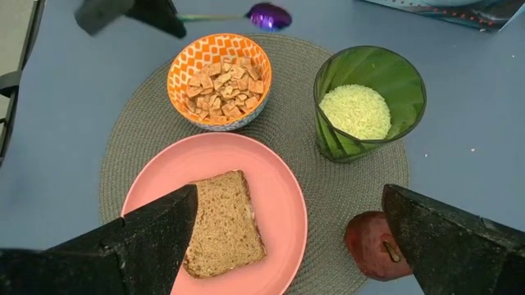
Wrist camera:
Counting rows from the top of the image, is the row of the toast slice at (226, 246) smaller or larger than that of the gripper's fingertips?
The row number is larger for the toast slice at (226, 246).
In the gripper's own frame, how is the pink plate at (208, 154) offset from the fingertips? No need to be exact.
Using the gripper's own axes, the move from the fingertips to the pink plate at (208, 154) is 75 mm left, 59 mm down and 194 mm forward.
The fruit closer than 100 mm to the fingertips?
No
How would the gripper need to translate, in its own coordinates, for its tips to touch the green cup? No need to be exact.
Go 89 mm right, 42 mm up and 159 mm forward.
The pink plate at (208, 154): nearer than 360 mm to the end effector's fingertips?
Yes
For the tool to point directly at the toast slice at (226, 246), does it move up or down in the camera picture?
Needs to go down.
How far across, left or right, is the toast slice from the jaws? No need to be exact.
Approximately 49 mm left.
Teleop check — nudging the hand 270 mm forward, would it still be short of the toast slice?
No
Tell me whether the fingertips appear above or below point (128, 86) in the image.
The fingertips appear below point (128, 86) in the image.
